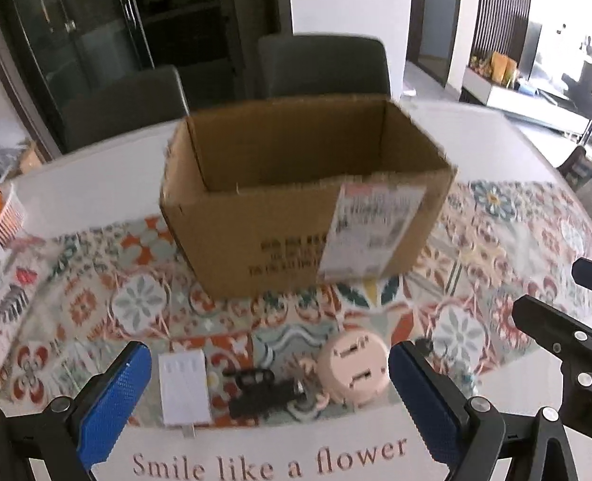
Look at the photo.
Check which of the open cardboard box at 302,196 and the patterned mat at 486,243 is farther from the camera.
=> patterned mat
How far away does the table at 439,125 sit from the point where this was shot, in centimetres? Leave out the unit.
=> 55.2
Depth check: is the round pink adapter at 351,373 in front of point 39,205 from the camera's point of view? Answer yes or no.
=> yes
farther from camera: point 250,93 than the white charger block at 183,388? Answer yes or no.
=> yes
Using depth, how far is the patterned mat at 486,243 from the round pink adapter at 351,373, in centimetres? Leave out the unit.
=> 28.7
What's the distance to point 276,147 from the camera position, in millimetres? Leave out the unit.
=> 332
